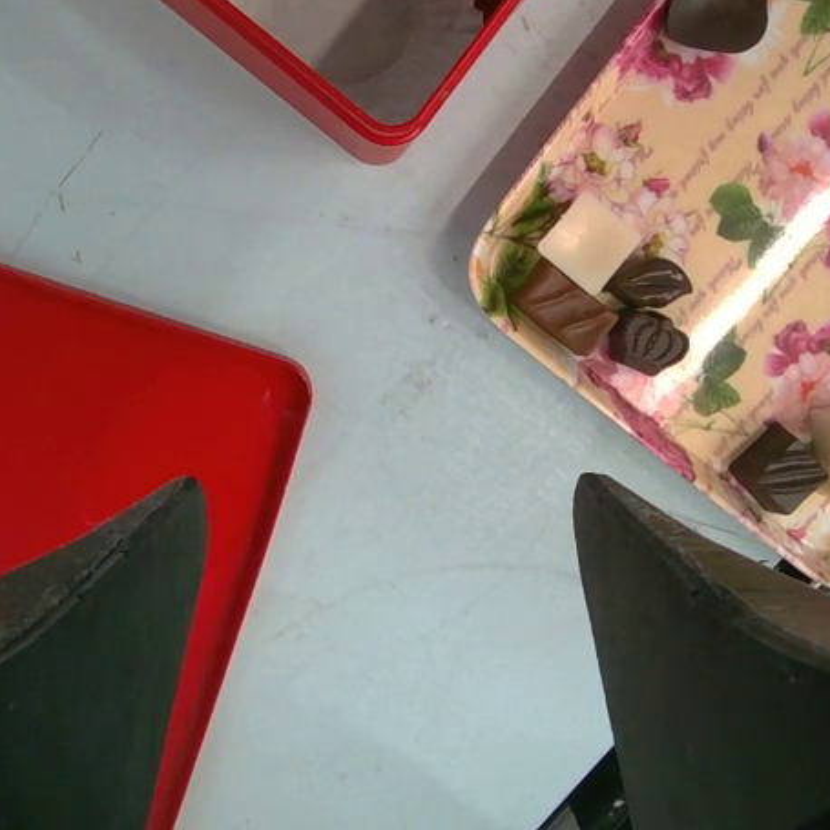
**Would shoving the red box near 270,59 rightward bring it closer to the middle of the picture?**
yes

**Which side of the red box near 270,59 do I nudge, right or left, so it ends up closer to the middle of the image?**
left

